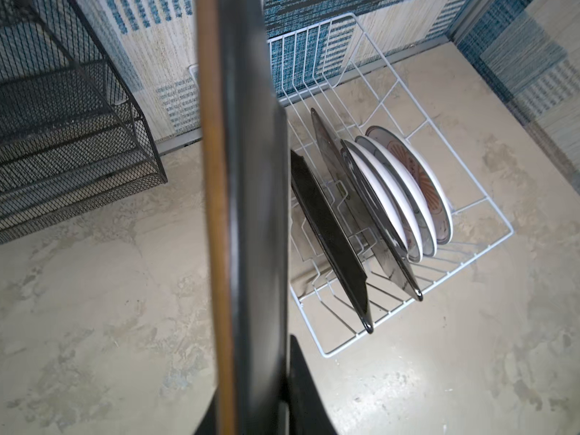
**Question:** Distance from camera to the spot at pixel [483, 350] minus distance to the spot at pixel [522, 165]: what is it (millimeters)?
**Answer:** around -126 mm

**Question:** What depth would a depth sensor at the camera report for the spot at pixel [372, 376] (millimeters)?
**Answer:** around 407 mm

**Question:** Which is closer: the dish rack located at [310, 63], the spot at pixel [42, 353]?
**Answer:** the spot at pixel [42, 353]

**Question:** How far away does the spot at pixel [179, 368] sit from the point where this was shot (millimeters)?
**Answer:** around 359 mm

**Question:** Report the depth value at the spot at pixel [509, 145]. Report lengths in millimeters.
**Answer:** around 584 mm

